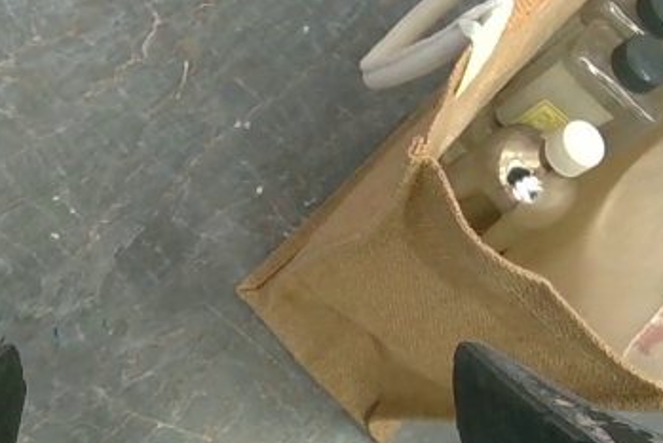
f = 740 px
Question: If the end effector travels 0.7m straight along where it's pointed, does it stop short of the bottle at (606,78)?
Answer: no

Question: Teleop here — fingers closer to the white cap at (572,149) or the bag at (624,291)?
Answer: the bag

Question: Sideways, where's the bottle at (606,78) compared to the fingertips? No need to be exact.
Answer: right: 0.23m

